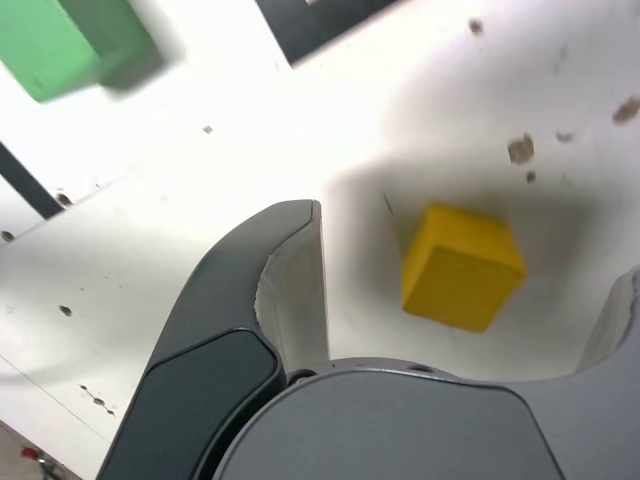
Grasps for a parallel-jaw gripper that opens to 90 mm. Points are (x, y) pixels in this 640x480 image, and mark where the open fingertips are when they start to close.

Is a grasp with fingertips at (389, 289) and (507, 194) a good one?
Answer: Yes

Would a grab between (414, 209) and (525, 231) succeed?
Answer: Yes

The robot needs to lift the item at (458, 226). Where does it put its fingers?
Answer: [[372, 230], [548, 255]]

